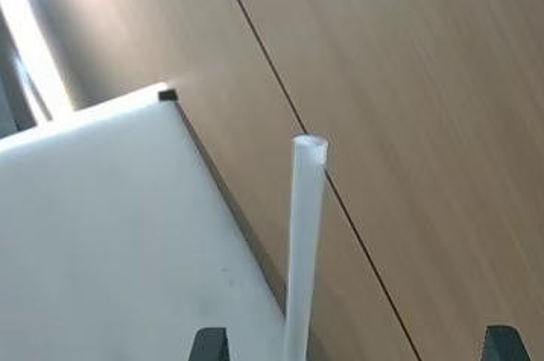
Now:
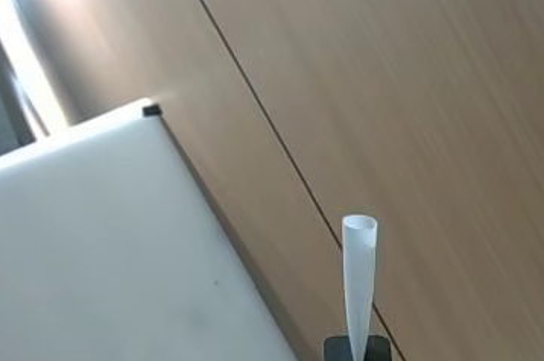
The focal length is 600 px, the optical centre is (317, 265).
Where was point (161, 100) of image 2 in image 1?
[178, 86]
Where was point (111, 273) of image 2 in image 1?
[120, 255]
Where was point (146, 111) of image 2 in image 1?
[162, 96]
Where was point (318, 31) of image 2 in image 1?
[355, 20]
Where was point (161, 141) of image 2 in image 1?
[176, 127]
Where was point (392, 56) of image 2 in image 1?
[432, 48]
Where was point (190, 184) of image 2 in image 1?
[202, 170]
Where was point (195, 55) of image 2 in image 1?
[218, 41]
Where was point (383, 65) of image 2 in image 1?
[422, 56]
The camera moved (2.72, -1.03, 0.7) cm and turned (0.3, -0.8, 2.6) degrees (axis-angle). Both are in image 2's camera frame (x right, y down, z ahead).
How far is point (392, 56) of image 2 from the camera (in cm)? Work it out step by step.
In image 1: (432, 48)
Lens distortion: small
With the camera's turn undone = (432, 48) rotated by (-0.3, 0.8, -2.6) degrees = (431, 46)
Disparity in x = 431 - 392 = 39 px
Pixels from centre = 431 - 317 = 114 px
Depth = (focal length · move right - pixels from centre · move ahead) / disparity = (600 · 2.72 - 114 · 0.7) / 39 = (1632 - 79.8) / 39 = 1552.2 / 39 = 39.8 cm
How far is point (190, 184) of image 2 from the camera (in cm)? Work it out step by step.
In image 1: (202, 170)
Lens distortion: small
With the camera's turn undone = (202, 170) rotated by (-0.3, 0.8, -2.6) degrees = (207, 179)
Disparity in x = 207 - 190 = 17 px
Pixels from centre = 207 - 317 = -110 px
Depth = (focal length · move right - pixels from centre · move ahead) / disparity = (600 · 2.72 - (-110) · 0.7) / 17 = (1632 - (-77)) / 17 = 1709 / 17 = 100.5 cm
